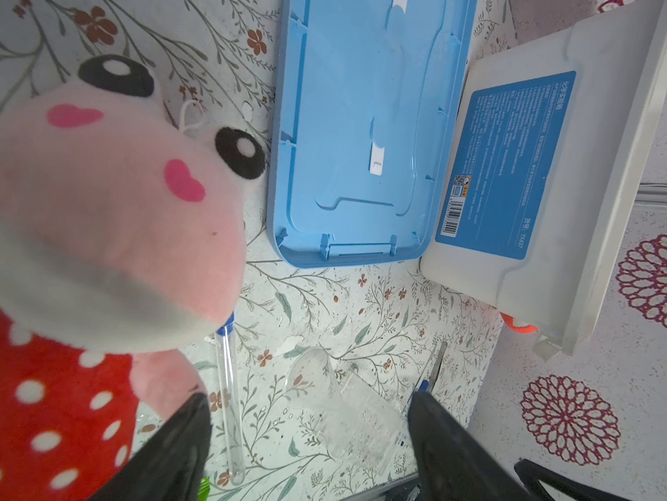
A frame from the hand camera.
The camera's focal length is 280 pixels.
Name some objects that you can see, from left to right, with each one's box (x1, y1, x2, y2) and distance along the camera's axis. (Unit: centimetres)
- clear plastic tube: [214, 314, 245, 485], 22.1 cm
- blue plastic lid: [268, 0, 476, 268], 25.6 cm

